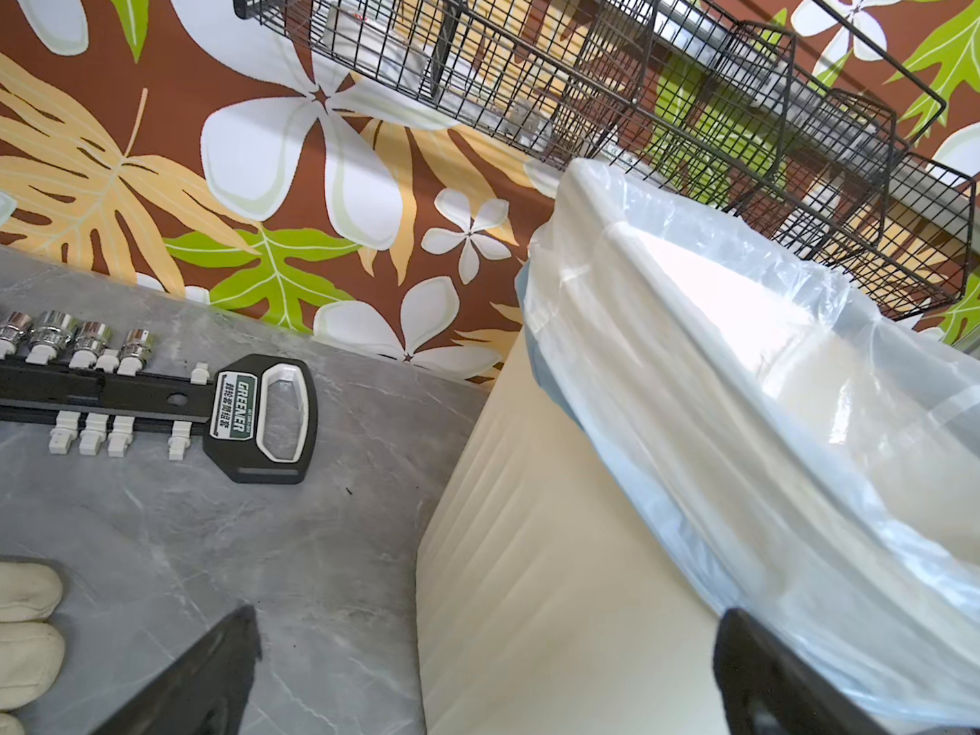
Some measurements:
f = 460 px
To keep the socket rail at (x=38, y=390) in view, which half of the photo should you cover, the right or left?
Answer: right
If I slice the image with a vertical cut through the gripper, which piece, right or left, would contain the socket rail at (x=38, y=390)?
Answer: left
